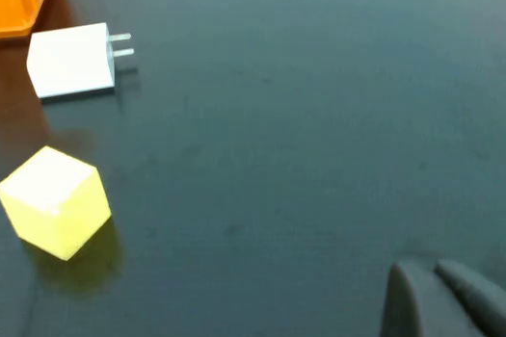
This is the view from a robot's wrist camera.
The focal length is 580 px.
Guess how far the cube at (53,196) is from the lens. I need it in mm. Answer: 274
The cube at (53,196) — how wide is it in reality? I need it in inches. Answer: 2.0
